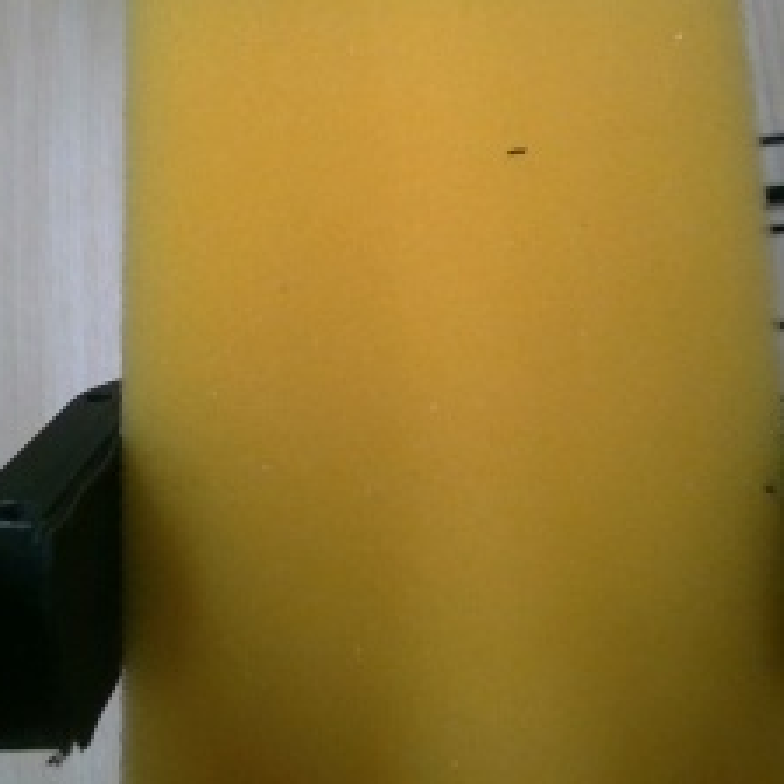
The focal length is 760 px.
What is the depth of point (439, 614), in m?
0.065
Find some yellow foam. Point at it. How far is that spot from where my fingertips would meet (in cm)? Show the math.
Where the fingertips would meet: at (419, 407), depth ≈ 11.2 cm
Yellow foam: at (453, 379), depth ≈ 6.6 cm
Forward = object depth - fingertip depth = 6.6 - 11.2 = -4.6 cm
Right of the fingertips ≈ -0.1 cm
Down from the fingertips ≈ -0.5 cm
Straight-line distance = sqrt(forward^2 + right^2 + down^2) = sqrt((-4.6)^2 + (-0.1)^2 + (-0.5)^2) = 4.6 cm
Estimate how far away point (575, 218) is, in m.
0.068
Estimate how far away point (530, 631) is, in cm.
6.4
